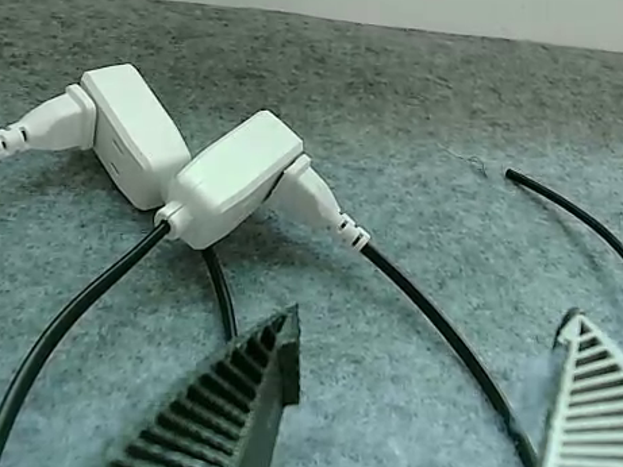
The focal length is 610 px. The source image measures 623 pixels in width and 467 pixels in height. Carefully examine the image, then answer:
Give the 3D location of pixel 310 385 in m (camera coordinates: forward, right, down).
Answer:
(0.191, 0.000, 0.048)

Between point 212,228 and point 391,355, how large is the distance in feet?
0.240

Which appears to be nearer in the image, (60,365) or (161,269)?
(60,365)

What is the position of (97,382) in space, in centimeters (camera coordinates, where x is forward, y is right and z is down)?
(17.7, -6.1, 4.3)

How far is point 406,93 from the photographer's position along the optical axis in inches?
12.80

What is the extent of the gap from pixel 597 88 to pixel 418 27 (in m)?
0.122

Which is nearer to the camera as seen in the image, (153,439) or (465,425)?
(153,439)

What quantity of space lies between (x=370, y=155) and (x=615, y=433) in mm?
207

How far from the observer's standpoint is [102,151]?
0.227 metres

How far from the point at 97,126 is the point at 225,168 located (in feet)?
0.195

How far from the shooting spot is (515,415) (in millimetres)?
198

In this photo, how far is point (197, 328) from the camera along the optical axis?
0.196 metres

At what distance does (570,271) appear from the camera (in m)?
0.257

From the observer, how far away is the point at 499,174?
0.294 meters

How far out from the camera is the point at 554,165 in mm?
312

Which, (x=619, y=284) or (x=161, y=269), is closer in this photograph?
(x=161, y=269)

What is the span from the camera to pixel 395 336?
0.694 feet

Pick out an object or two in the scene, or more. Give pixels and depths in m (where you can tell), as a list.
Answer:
- grey carpet (512, 116): 0.336 m
- black cord (456, 343)
